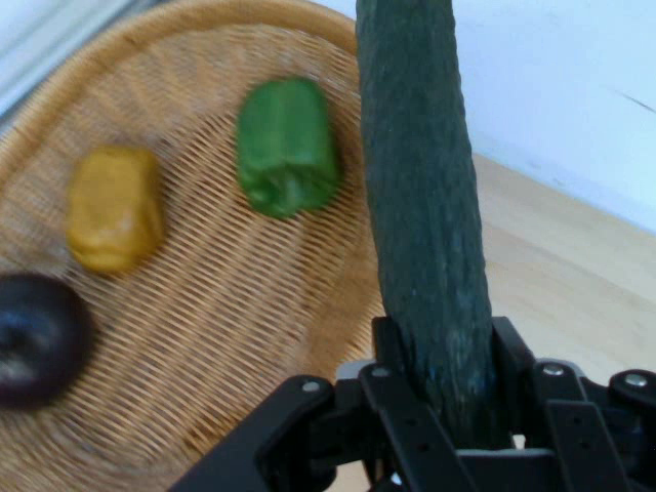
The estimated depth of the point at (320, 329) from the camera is 394 mm.
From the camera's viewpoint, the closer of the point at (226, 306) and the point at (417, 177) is the point at (417, 177).
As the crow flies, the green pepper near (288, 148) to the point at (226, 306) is 114 mm.
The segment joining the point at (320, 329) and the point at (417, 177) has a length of 240 mm.
